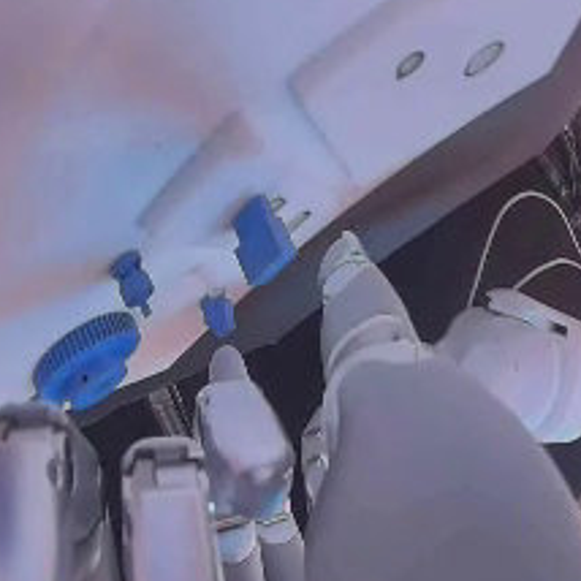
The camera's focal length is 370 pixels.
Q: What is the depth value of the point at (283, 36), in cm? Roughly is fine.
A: Roughly 11 centimetres.
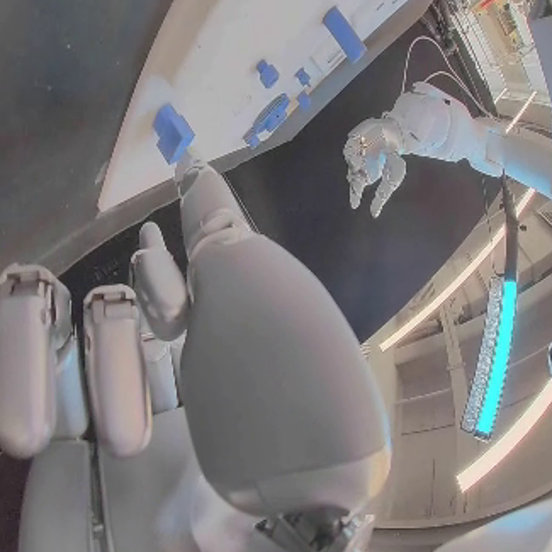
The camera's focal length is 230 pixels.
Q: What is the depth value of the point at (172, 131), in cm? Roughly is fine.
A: Roughly 12 centimetres.
